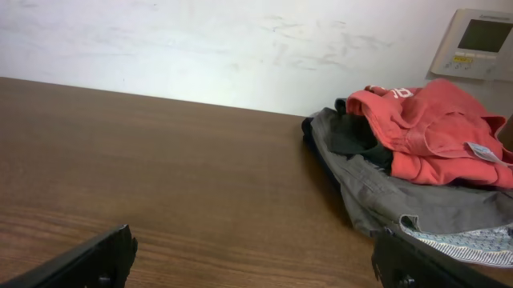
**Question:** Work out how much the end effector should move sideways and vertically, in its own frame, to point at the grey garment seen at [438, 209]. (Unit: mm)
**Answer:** 221 to the right, then 130 down

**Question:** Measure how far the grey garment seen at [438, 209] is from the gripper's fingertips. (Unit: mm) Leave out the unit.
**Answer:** 312

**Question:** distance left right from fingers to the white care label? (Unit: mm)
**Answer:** 281 to the right

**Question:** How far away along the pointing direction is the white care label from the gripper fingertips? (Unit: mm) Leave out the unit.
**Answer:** 214

